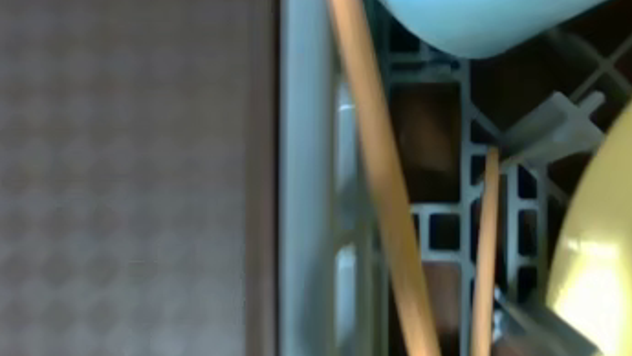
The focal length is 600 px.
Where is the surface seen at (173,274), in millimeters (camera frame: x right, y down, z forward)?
(-53, 36, 224)

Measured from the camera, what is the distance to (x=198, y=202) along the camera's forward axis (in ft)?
0.735

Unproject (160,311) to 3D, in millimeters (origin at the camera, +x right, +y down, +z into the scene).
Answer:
(-58, 50, 224)

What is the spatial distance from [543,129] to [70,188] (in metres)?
0.173

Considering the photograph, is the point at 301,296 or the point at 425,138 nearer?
the point at 301,296

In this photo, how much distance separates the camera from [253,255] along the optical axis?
8.62 inches

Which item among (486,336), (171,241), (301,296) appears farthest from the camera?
(171,241)

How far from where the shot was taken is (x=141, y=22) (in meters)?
0.233

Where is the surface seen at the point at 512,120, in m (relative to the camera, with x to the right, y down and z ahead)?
(0.068, -0.020, 0.203)

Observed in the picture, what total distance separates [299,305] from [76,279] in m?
0.147

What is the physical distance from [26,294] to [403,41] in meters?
0.171

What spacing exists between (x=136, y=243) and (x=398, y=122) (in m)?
0.107

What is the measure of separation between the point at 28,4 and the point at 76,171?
0.069 m

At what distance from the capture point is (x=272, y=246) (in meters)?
0.218

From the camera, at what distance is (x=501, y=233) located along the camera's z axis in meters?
0.196

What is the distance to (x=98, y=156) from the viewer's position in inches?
9.15

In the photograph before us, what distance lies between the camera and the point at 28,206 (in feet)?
0.775

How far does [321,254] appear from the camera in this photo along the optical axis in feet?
0.374

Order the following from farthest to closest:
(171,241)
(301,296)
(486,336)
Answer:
(171,241), (486,336), (301,296)

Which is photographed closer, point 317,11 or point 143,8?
point 317,11

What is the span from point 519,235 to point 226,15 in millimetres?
133

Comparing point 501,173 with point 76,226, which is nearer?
point 501,173

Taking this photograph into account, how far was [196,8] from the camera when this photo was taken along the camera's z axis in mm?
230
